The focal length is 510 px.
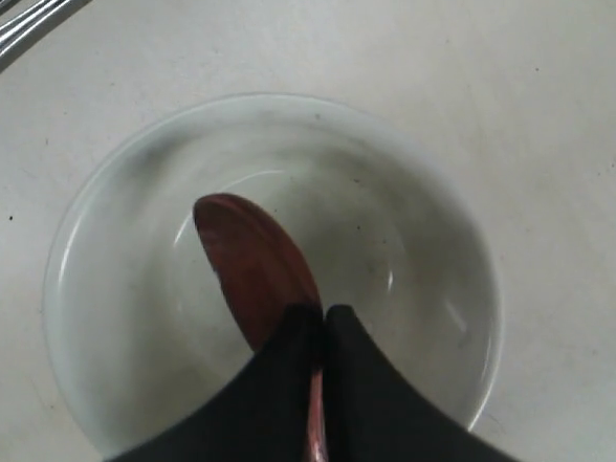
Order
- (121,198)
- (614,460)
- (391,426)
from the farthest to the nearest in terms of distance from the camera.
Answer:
(614,460), (121,198), (391,426)

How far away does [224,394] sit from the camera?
0.256 ft

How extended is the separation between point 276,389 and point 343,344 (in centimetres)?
2.0

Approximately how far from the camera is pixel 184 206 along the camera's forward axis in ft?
0.603

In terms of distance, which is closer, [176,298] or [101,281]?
[101,281]

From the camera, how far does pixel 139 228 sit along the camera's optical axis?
173mm

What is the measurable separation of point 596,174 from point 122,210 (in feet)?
0.543

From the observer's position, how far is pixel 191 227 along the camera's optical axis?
0.614ft

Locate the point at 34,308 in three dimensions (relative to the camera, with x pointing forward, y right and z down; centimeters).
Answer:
(20.2, -10.6, 3.0)

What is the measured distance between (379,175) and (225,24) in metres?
0.075

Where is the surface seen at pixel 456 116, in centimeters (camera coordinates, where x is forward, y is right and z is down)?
(18.5, 5.3, -4.1)

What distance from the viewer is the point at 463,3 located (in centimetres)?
17.7

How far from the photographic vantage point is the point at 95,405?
0.518ft

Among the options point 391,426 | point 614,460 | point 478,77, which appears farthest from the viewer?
point 614,460

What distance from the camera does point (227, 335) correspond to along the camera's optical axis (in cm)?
19.6

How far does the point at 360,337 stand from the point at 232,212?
52 millimetres

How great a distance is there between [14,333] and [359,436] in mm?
183

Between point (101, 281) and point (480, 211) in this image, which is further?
point (480, 211)

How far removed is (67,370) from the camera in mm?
153

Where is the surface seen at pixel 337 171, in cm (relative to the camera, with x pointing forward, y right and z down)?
(18.6, 1.1, -2.2)

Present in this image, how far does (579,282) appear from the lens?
198mm

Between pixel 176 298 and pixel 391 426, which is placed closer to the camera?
pixel 391 426

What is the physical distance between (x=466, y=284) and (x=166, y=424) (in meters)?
0.107
